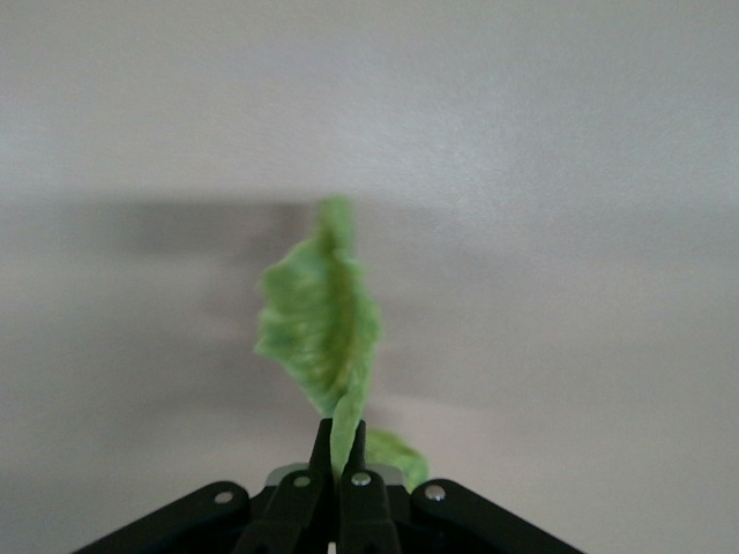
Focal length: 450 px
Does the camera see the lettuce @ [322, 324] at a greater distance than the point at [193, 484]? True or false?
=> false
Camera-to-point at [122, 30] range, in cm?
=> Depth: 18.9 centimetres.
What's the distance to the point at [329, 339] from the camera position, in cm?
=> 16.5 centimetres.
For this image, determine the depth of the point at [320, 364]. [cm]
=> 16.5 centimetres from the camera.
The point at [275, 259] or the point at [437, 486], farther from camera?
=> The point at [275, 259], I'd say.
